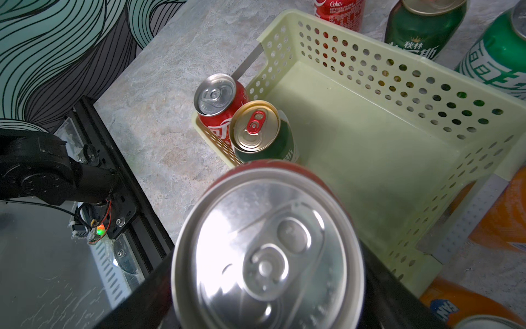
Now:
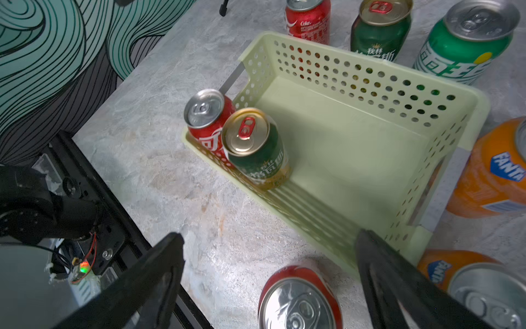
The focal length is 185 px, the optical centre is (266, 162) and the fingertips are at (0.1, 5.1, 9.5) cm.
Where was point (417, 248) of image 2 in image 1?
[423, 279]
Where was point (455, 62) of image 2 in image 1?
[513, 70]
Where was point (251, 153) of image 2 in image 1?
[258, 151]
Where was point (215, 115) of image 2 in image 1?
[226, 102]
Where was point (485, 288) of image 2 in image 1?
out of view
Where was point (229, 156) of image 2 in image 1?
[235, 150]
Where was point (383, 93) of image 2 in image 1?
[415, 95]
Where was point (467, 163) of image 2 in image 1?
[501, 194]
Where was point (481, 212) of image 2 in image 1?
[505, 246]
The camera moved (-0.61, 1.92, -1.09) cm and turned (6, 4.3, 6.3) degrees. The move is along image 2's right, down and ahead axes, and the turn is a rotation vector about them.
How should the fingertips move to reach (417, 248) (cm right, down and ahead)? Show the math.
In image 1: (423, 279)
Lens distortion: small
With the camera's turn undone = (423, 279) rotated by (-6, -4.3, -6.3) degrees = (423, 282)
Shift in y = 282 - 248 = 34 px
Pixels from centre = 282 - 162 = 120 px
Depth = (focal length * move down - pixels from centre * move ahead) / shift = (185 * 1.92 - 120 * (-1.09)) / 34 = (355.2 - (-130.8)) / 34 = 486 / 34 = 14.3 cm
Right of the camera ~ 11.7 cm
Down from the camera ~ 6.2 cm
From the fingertips = (right, down, depth) - fingertips = (11.7, 6.2, 14.3) - (0.1, 5.1, 9.5) = (11.6, 1.1, 4.8) cm
Would closing now pinch that exact spot? no
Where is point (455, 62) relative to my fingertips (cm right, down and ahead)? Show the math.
In image 1: (513, 70)
Lens distortion: small, but non-square pixels can throw off triangulation
Depth ~ 19.6 cm
Right of the camera ~ 20.1 cm
Down from the camera ~ -9.9 cm
From the fingertips = (right, down, depth) - fingertips = (20.1, -9.9, 19.6) - (0.1, 5.1, 9.5) = (20.0, -15.0, 10.1) cm
Would closing now pinch that exact spot? no
